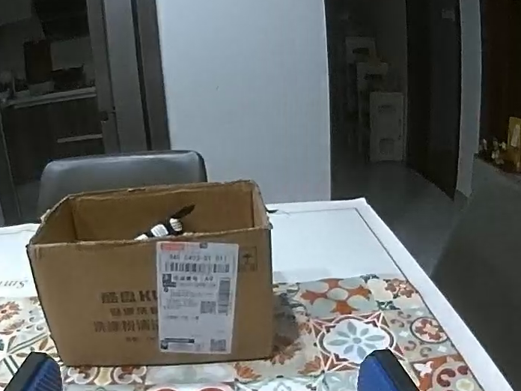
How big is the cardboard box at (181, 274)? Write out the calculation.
Physical size ≈ 22.9 cm
Endpoints: (36, 284), (271, 268)
Apparent size = √((271 − 36)² + (284 − 268)²) = 236 px
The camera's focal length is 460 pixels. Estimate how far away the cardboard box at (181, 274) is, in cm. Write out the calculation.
Distance from the camera = focal length × physical size / apparent size = 460 × 22.9 / 236 = 44.6 cm
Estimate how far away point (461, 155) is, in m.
2.627
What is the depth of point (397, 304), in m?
0.534
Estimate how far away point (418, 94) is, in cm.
323.4
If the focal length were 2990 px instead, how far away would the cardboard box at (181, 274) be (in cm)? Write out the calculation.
Distance from the camera = focal length × physical size / apparent size = 2990 × 22.9 / 236 = 290.1 cm
